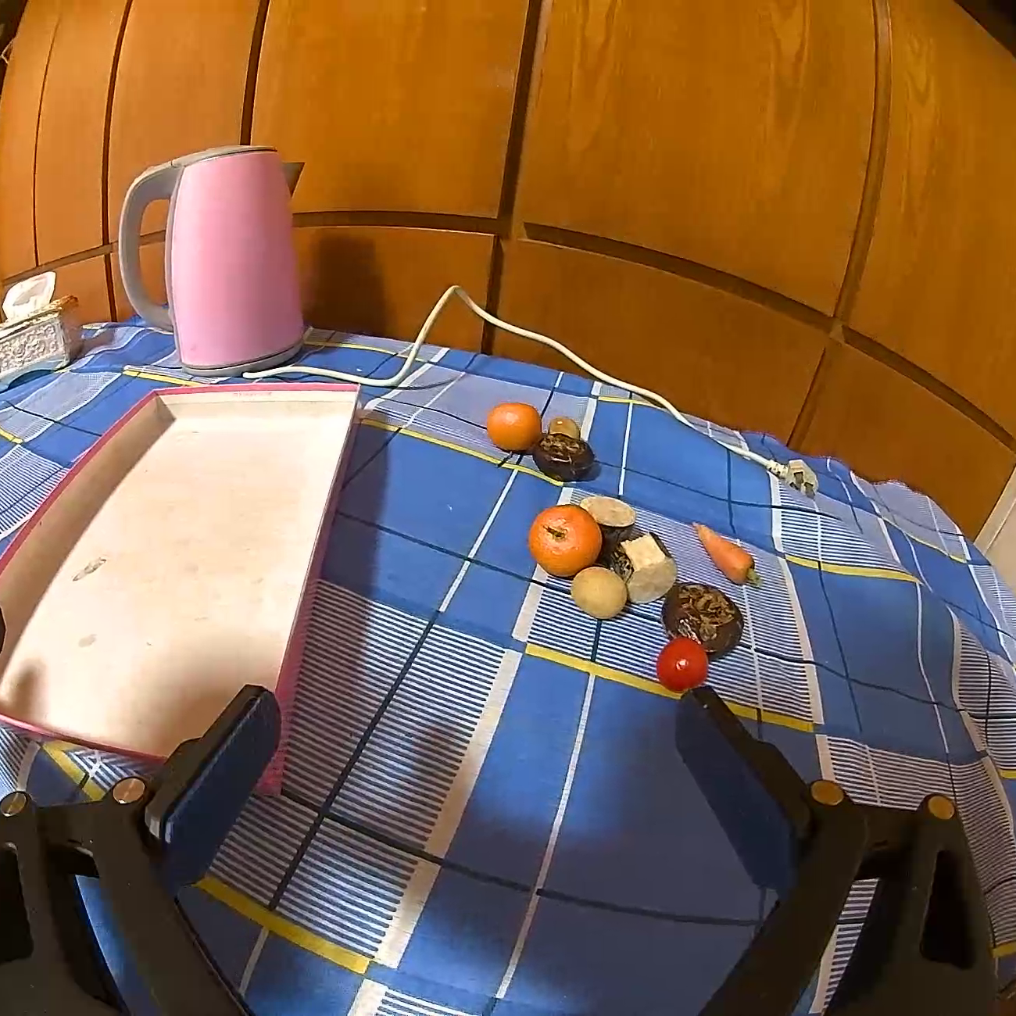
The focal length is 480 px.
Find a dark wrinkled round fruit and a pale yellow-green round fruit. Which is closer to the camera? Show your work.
Dark wrinkled round fruit: at (564, 456), depth ~ 33.4 cm
Pale yellow-green round fruit: at (598, 591), depth ~ 23.6 cm
Compare the depths: 23.6 < 33.4
Closer to the camera: pale yellow-green round fruit
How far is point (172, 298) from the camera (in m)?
0.376
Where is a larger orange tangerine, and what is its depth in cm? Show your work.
Pixel: (564, 540)
Edge pixels: (533, 558), (595, 521)
Span in the image = sqrt((595 - 533)**2 + (558 - 521)**2) = 72 px
Actual span ~ 3.8 cm
Depth = focal length * actual span / span in the image = 480 * 3.8 / 72 = 25.3 cm
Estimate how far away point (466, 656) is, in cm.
21.6
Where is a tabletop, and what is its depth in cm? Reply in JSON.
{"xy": [455, 782], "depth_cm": 16.5}
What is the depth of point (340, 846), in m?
0.138
